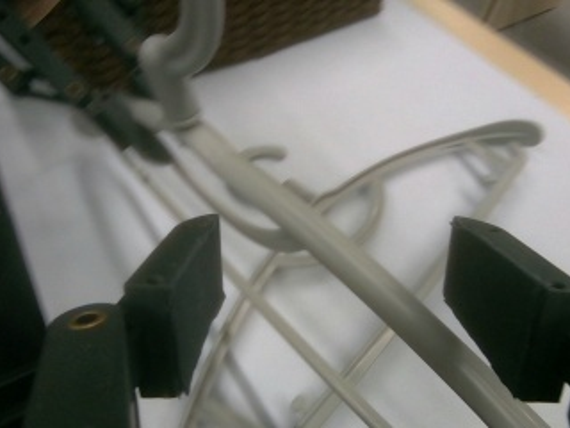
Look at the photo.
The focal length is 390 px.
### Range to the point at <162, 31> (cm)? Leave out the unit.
34.4

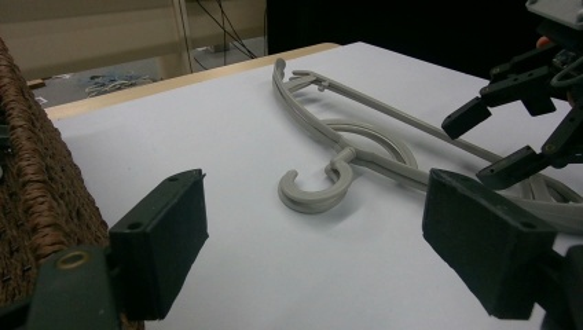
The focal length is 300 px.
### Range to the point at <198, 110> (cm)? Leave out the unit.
40.8

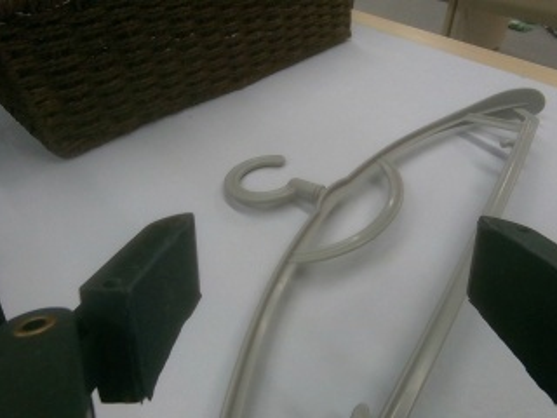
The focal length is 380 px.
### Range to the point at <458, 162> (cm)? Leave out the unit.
30.0

